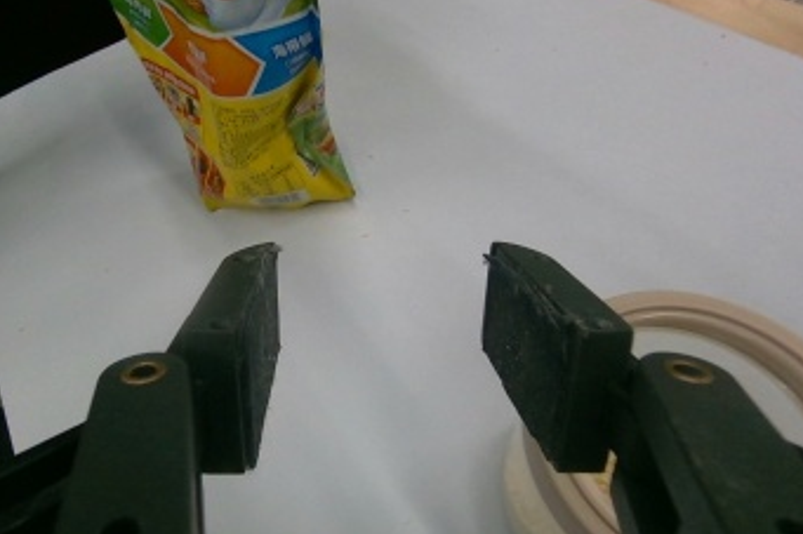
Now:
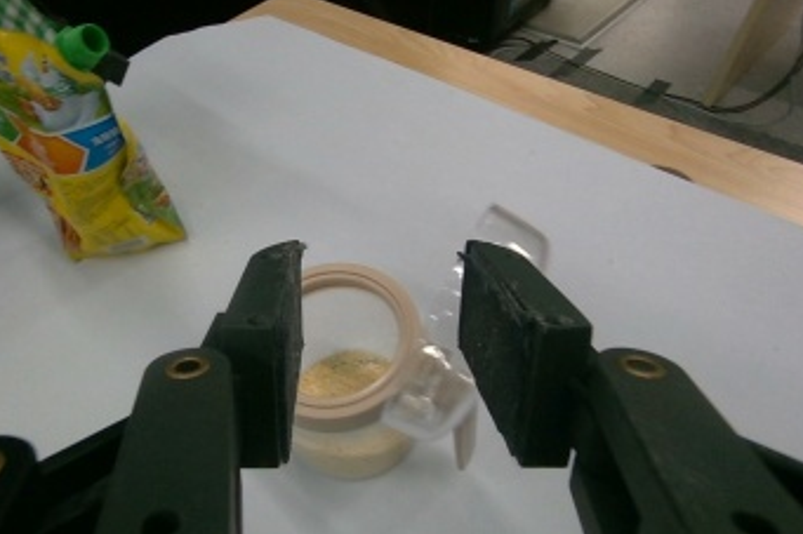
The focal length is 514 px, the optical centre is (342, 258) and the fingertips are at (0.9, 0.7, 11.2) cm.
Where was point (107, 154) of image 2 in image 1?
[288, 72]
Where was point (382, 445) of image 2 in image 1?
out of view
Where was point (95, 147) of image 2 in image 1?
[275, 60]
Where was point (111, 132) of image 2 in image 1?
[302, 40]
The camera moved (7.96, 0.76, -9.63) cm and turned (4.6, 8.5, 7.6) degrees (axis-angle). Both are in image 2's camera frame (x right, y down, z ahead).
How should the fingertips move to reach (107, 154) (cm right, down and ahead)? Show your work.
Match in image 1: (288, 72)
Lens distortion: small
Corrected for the turn = (288, 72) rotated by (-4.6, -8.5, -7.6) degrees = (190, 126)
Disparity in x = 190 - 107 = 83 px
Pixels from centre = 190 - 342 = -152 px
Depth = (focal length * move right - pixels from centre * move ahead) / disparity = (514 * 7.96 - (-152) * (-9.63)) / 83 = (4091.44 - 1463.76) / 83 = 2627.68 / 83 = 31.7 cm
Right of the camera = (x - centre x) * depth / focal length = (107 - 342) * 31.7 / 514 = -14.5 cm
Down from the camera = (y - centre y) * depth / focal length = (154 - 258) * 31.7 / 514 = -6.4 cm
Offset = (right, down, depth) - fingertips = (-14.5, -6.4, 31.7) - (0.9, 0.7, 11.2) = (-15.4, -7.1, 20.5) cm
Between the fingers? no
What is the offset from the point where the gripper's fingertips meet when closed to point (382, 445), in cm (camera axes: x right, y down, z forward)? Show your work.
Match in image 1: out of view, so can't triangulate
Estimated depth: about 24.4 cm
Right of the camera = (x - centre x) * depth / focal length = (382 - 342) * 24.4 / 514 = 1.9 cm
Down from the camera = (y - centre y) * depth / focal length = (445 - 258) * 24.4 / 514 = 8.9 cm
Offset = (right, down, depth) - fingertips = (1.9, 8.9, 24.4) - (0.9, 0.7, 11.2) = (1.0, 8.2, 13.2) cm
Between the fingers? no
